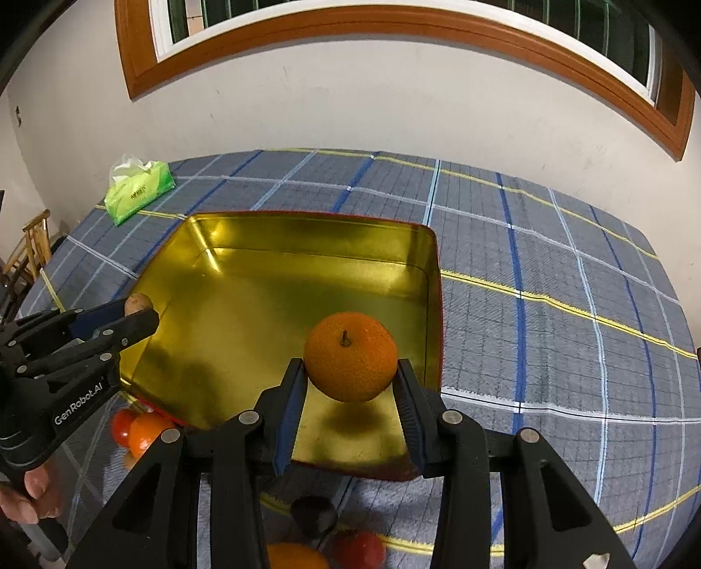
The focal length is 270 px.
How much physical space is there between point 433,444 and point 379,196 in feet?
0.98

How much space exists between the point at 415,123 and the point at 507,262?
0.37m

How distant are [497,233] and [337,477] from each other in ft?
0.95

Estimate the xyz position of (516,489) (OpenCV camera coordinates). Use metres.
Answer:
(0.046, 0.053, 0.049)

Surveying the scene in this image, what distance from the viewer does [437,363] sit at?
0.14 m

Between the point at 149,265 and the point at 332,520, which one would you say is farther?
the point at 149,265

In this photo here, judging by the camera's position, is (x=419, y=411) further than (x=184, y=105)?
No

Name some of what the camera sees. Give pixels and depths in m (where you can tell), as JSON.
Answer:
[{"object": "wooden chair", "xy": [31, 249]}, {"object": "brown fruit", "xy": [138, 303], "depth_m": 0.142}, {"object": "orange", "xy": [350, 356], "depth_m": 0.103}]

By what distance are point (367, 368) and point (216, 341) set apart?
0.15 metres

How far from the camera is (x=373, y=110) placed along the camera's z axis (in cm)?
44.7

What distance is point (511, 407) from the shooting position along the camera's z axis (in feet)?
0.52

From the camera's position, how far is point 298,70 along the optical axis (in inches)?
15.84

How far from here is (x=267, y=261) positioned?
24.8 centimetres

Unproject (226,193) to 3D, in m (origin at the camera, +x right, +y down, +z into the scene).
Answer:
(-0.180, -0.152, 0.345)

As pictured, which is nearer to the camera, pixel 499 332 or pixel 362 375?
pixel 362 375

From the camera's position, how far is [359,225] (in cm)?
21.4

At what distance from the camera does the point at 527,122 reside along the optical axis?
1.176ft

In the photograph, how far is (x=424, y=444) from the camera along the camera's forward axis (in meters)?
0.07
